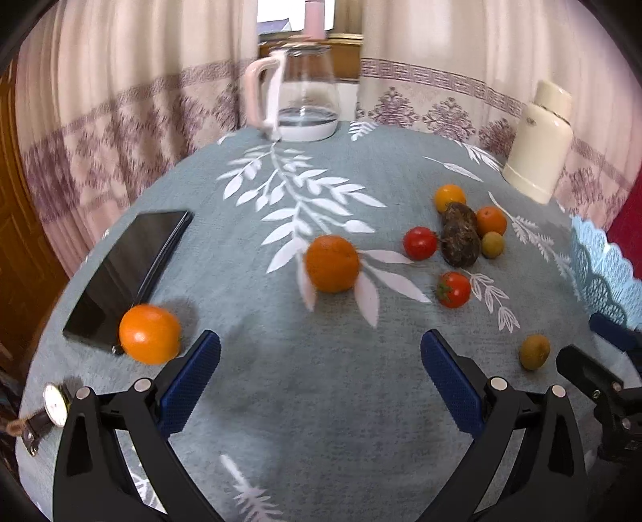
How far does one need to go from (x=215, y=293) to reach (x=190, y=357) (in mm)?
88

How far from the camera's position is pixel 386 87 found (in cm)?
46.6

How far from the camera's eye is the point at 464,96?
1.400 feet

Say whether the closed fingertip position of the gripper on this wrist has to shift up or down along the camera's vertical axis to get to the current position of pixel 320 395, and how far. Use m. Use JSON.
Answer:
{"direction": "down", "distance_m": 0.037}

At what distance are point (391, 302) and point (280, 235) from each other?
11.0 cm

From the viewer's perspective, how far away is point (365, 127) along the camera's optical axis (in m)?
0.473

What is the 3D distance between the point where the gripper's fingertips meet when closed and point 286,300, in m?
0.044

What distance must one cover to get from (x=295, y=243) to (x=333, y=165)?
0.544 ft

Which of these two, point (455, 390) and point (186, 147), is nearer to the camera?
point (455, 390)

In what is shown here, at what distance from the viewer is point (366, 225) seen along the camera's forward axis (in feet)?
0.757

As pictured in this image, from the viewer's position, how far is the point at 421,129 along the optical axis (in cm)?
53.8

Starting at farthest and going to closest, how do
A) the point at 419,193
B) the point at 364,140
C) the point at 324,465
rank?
the point at 364,140, the point at 419,193, the point at 324,465

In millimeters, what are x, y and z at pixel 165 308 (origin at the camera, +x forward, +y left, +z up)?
(152, 110, -32)

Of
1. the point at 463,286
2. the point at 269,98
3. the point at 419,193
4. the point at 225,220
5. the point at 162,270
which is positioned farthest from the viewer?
the point at 269,98

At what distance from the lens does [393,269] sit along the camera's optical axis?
193mm

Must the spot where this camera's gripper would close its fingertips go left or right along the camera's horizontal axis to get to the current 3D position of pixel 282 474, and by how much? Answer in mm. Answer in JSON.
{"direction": "left", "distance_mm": 18}

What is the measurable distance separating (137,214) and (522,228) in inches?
19.22

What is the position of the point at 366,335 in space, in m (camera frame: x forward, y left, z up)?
(0.150, -0.030, -0.046)

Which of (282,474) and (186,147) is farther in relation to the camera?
(186,147)

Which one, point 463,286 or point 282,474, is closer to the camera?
point 282,474

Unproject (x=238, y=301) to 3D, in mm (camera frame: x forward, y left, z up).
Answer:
(163, 55, -26)

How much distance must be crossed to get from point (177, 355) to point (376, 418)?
12.5 cm

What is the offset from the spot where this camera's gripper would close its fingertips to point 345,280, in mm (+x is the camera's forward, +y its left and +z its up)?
(32, -18, 23)

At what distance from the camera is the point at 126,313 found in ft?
0.368

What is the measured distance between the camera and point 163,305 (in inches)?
6.04

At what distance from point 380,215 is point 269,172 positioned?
0.156 m

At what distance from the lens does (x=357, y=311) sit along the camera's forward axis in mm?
163
